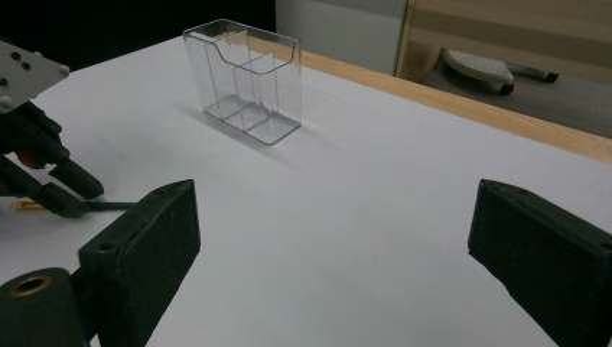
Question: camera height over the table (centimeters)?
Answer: 21.2

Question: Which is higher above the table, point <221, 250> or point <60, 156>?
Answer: point <60, 156>

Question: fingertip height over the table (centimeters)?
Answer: 13.2

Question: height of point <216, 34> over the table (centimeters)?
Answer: 8.9

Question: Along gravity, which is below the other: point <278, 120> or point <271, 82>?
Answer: point <278, 120>

